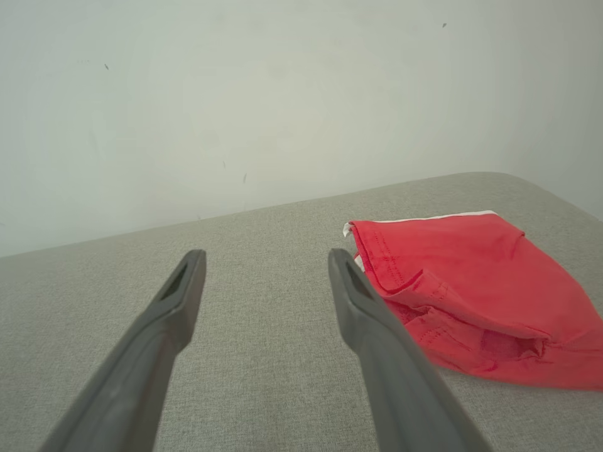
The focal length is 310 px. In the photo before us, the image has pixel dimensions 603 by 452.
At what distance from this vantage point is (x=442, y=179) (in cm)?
48.9

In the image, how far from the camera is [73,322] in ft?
0.947

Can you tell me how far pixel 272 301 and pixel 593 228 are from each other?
350 millimetres

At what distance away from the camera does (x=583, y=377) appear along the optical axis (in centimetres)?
19.8

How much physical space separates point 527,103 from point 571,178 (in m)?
0.214

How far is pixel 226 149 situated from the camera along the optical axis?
57.5 cm

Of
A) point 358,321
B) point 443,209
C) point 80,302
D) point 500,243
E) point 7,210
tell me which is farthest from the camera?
point 7,210

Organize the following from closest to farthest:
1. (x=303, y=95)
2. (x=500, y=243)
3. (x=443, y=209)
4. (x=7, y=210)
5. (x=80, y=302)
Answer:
(x=500, y=243)
(x=80, y=302)
(x=443, y=209)
(x=303, y=95)
(x=7, y=210)

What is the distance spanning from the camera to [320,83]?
0.532m

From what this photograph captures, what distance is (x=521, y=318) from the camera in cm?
20.3

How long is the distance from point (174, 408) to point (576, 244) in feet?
1.307

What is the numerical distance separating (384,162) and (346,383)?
1.581 ft

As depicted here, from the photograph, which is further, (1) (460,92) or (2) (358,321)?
(1) (460,92)

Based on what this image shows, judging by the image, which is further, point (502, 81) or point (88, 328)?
point (502, 81)

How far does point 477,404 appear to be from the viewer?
200mm

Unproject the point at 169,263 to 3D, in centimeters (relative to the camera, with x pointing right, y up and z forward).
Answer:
(-15.8, -4.5, 35.9)

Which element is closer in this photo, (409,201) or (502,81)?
(409,201)

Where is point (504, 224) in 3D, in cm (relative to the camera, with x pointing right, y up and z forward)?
(19.0, 0.1, 30.1)

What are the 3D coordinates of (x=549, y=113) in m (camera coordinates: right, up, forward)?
(0.463, 0.211, 0.594)

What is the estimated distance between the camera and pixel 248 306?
0.923ft

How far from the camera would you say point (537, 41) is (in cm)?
52.9

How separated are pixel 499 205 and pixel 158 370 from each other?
1.421ft

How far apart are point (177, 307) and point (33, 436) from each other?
24.7 cm
